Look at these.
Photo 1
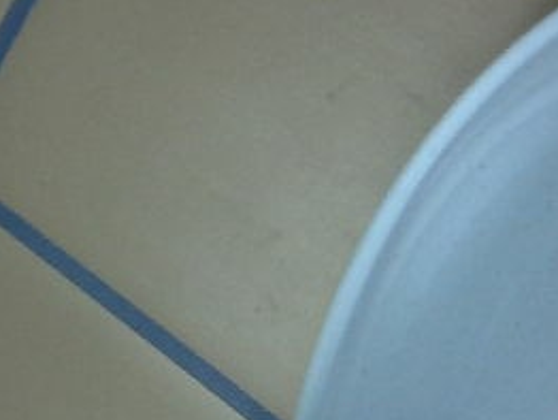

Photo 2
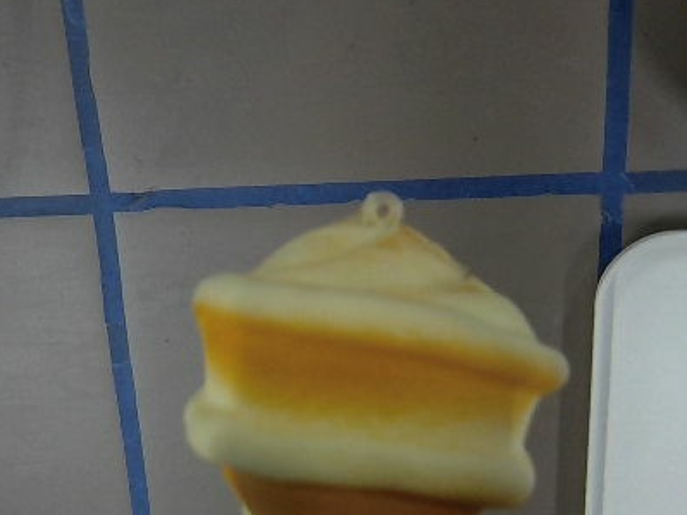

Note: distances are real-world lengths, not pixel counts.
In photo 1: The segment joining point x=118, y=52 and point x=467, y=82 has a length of 139 millimetres.
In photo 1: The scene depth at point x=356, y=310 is 176 millimetres.
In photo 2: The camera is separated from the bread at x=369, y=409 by 109 millimetres.
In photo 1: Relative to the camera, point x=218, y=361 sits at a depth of 415 millimetres.
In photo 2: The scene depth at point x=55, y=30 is 358 millimetres.
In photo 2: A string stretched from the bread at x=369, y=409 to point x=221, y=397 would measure 21 millimetres.
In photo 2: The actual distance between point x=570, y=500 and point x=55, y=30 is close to 340 millimetres.
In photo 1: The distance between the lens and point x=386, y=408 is 195 millimetres.
